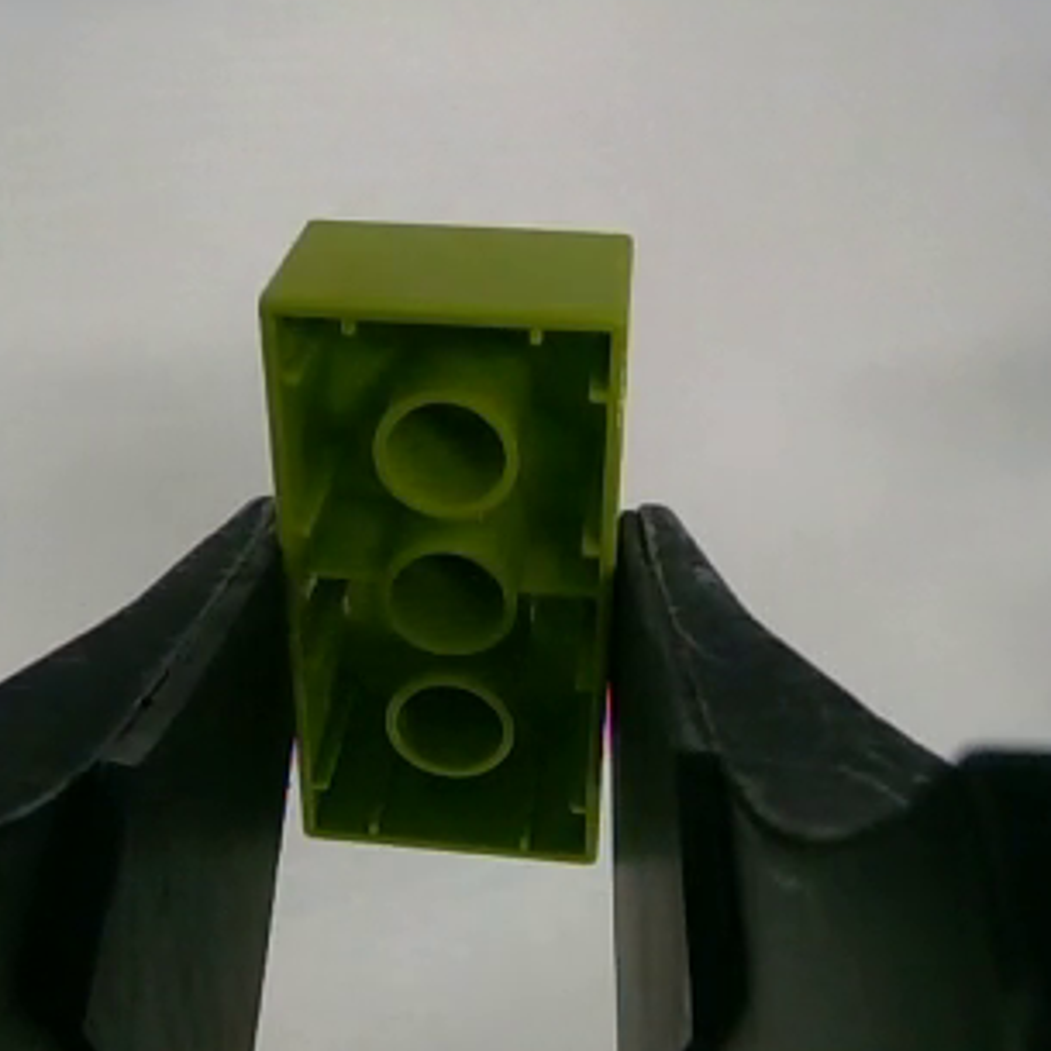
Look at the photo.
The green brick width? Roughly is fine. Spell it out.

Three centimetres.

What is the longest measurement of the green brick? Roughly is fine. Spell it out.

Seven centimetres.

